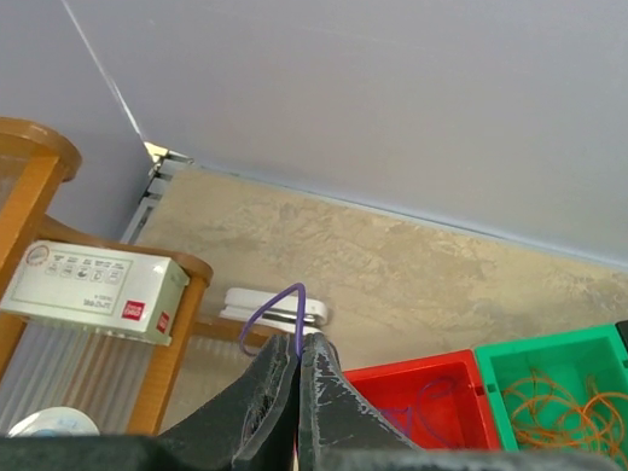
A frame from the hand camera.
Please report the distance between the lens and the surface at [417, 118].
A) 45.7 centimeters
B) 20.9 centimeters
A
How far away does the surface at [513, 41] sit from the point where this was shot?
A) 35.9 centimeters
B) 20.0 centimeters
C) 64.3 centimeters
A
Give me the range from the camera to the surface at [217, 27].
A) 6.0 centimeters
B) 11.6 centimeters
C) 44.3 centimeters
D) 22.7 centimeters
C
how far is the surface at [77, 381] from the surface at [16, 145] in real life
A) 28.2 centimeters
B) 18.0 centimeters
B
Depth-wise, the surface at [77, 381] or the surface at [16, 145]: which comes first?
A) the surface at [77, 381]
B) the surface at [16, 145]
B
